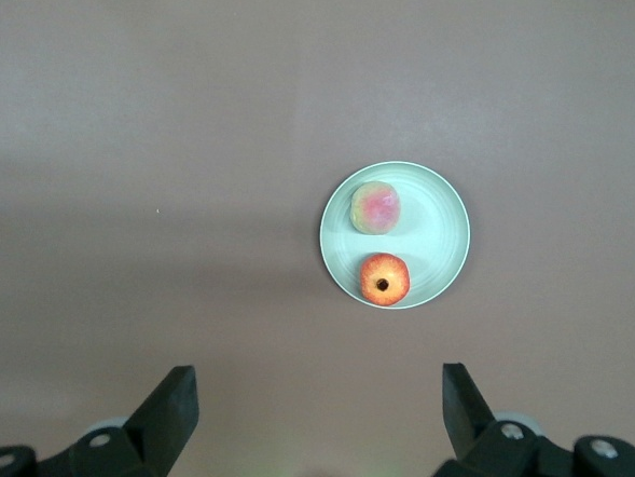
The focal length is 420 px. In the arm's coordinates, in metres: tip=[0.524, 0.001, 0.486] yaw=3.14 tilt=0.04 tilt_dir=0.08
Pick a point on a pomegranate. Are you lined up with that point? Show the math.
Pomegranate: at (386, 280)
Where the gripper would land: (349, 221)
Gap right in the picture ≈ 0.052 m
Gap up in the picture ≈ -0.079 m
Picture right, in the arm's axes = (cos(yaw), sin(yaw)) = (cos(3.14), sin(3.14)) = (-1.000, 0.002)
Picture up, in the arm's axes = (-sin(yaw), cos(yaw)) = (-0.002, -1.000)
Move = gap right × picture right + gap up × picture up = 0.052 × (-1.000, 0.002) + (-0.079) × (-0.002, -1.000) = (-0.052, 0.079) m
Goal = tip + move = (0.524, 0.001) + (-0.052, 0.079) = (0.472, 0.080) m
Length of the move = √((-0.052)² + 0.079²) = 0.095 m
Lined up (within 0.02 m)? 0.095 ≥ 0.02, so no
